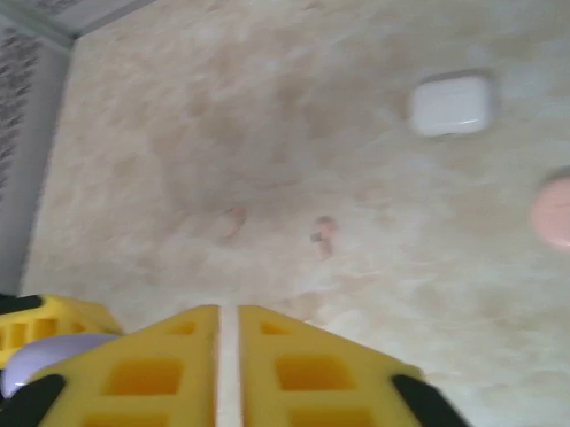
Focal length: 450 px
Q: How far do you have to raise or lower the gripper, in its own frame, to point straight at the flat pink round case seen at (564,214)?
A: 3.2 in down
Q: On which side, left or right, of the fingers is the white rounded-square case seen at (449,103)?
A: right
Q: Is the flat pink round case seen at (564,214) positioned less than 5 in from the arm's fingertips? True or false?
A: false
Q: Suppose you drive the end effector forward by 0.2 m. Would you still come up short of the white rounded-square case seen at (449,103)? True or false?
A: true
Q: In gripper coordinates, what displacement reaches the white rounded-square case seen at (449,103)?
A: 6.7 in to the right / 1.6 in down / 10.1 in forward
